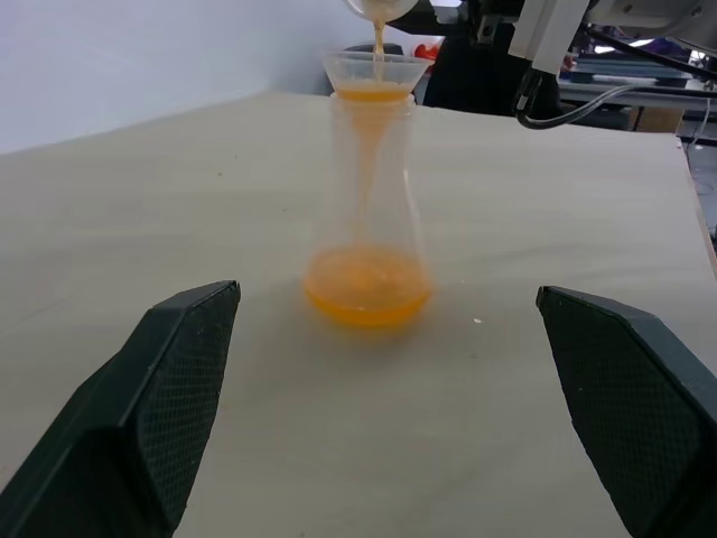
Question: What's the distance to the point at <215, 385> from the camera position? Roughly is fine. Answer in a sentence.
Answer: In camera coordinates, the point at <215, 385> has a depth of 9 cm.

Question: What's the distance to the point at <587, 438> from the camera position? Roughly is fine. Answer in a sentence.
Answer: In camera coordinates, the point at <587, 438> has a depth of 8 cm.

Question: What's the distance to the point at <195, 305> from the camera position? Roughly is fine. Answer in a sentence.
Answer: In camera coordinates, the point at <195, 305> has a depth of 8 cm.

